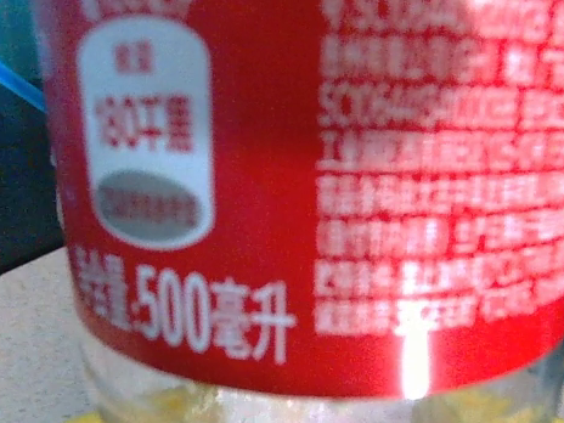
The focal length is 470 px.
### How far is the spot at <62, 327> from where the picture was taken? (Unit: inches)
21.3 inches

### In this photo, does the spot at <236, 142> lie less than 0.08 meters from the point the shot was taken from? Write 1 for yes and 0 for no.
1

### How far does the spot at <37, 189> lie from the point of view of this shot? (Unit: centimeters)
58.8 centimeters

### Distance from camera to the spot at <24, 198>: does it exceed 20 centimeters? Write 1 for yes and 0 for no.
1

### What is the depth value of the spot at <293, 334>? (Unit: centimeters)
5.6 centimeters

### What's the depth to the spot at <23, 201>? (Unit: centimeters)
58.0 centimeters

